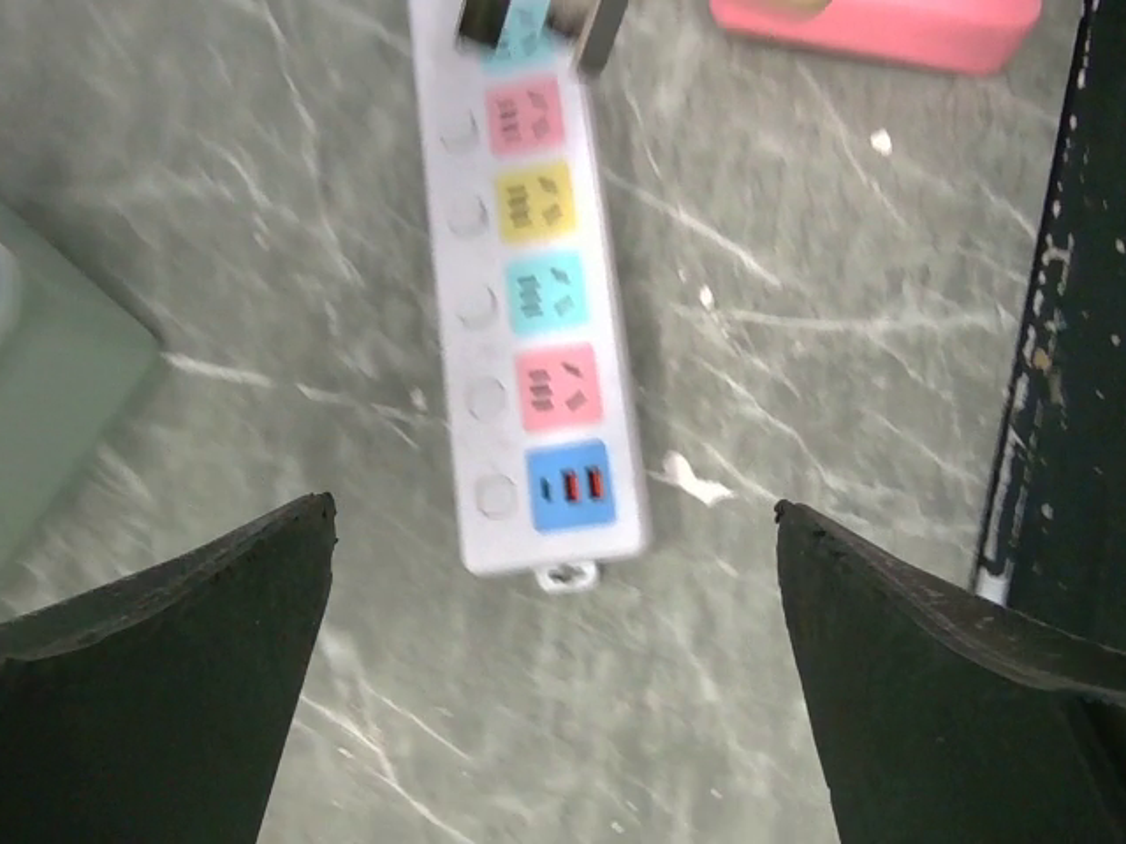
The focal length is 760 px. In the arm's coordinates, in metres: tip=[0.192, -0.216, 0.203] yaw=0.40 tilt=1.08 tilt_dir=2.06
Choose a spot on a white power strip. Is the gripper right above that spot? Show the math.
White power strip: pixel (546, 465)
Where the gripper would land: (634, 542)
Gap right in the image ≈ -0.037 m
Gap up in the image ≈ 0.032 m
Image right, in the arm's axes = (cos(yaw), sin(yaw)) = (cos(0.40), sin(0.40)) = (0.921, 0.389)
Image up, in the arm's axes = (-sin(yaw), cos(yaw)) = (-0.389, 0.921)
Move = gap right · image right + gap up · image up = -0.037 · (0.921, 0.389) + 0.032 · (-0.389, 0.921) = (-0.047, 0.015) m
Goal = tip + move = (0.192, -0.216) + (-0.047, 0.015) = (0.145, -0.201) m
Length of the move = √((-0.047)² + 0.015²) = 0.049 m
Lined up (within 0.02 m)? 0.049 ≥ 0.02, so no
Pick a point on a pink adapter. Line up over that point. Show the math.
Pink adapter: pixel (956, 36)
Where the gripper would land: (634, 542)
Gap right in the image ≈ 0.138 m
Gap up in the image ≈ 0.214 m
Image right, in the arm's axes = (cos(yaw), sin(yaw)) = (cos(0.40), sin(0.40)) = (0.921, 0.389)
Image up, in the arm's axes = (-sin(yaw), cos(yaw)) = (-0.389, 0.921)
Move = gap right · image right + gap up · image up = 0.138 · (0.921, 0.389) + 0.214 · (-0.389, 0.921) = (0.044, 0.251) m
Goal = tip + move = (0.192, -0.216) + (0.044, 0.251) = (0.236, 0.035) m
Length of the move = √(0.044² + 0.251²) = 0.255 m
Already lined up (within 0.02 m)? 0.255 ≥ 0.02, so no
